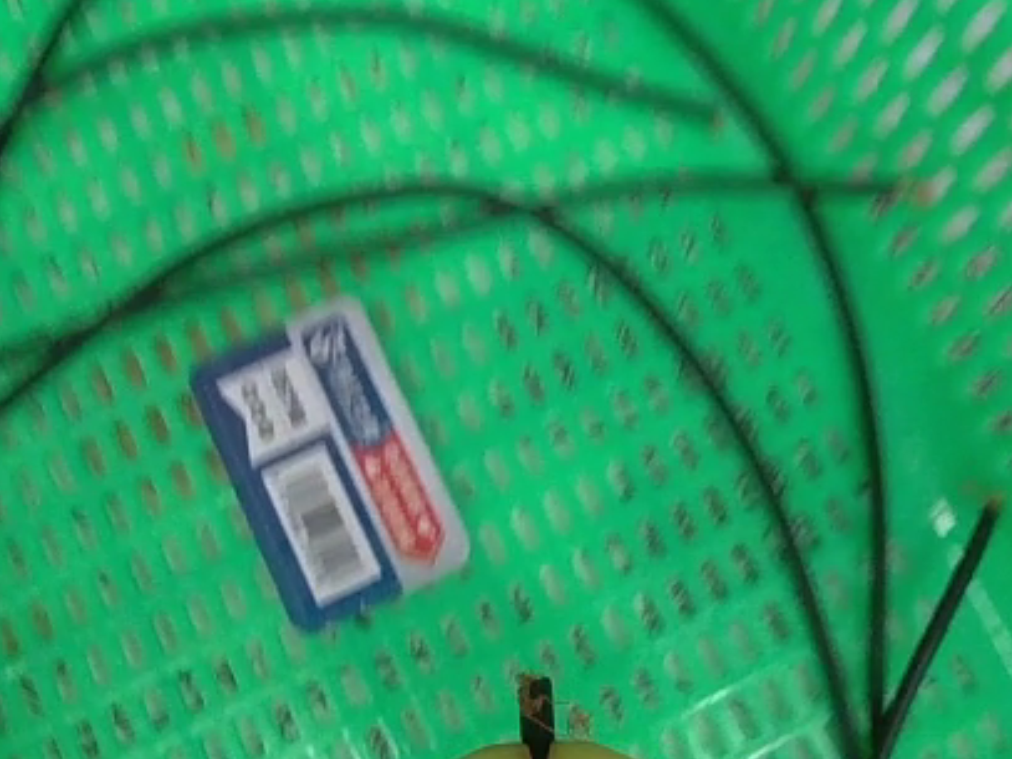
Facing the lens head-on, would the green basket at x=980, y=13 be off to your left or right?
[A] right
[B] left

B

Which image direction, left or right, takes a centred tool toward the green basket at x=980, y=13?
[A] right
[B] left

A

